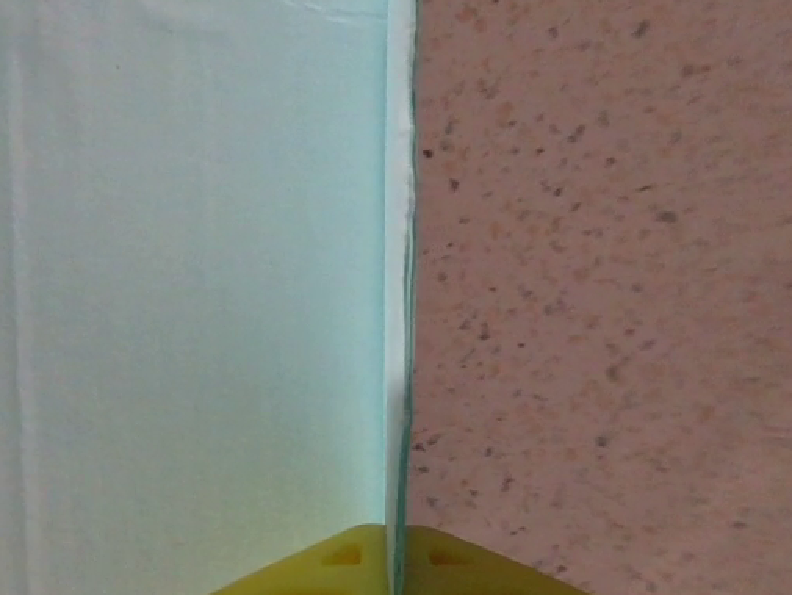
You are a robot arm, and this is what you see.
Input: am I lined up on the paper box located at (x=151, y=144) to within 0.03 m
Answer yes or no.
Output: no
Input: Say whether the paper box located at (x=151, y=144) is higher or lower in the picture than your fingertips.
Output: higher
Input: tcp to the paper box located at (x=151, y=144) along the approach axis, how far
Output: 31 mm
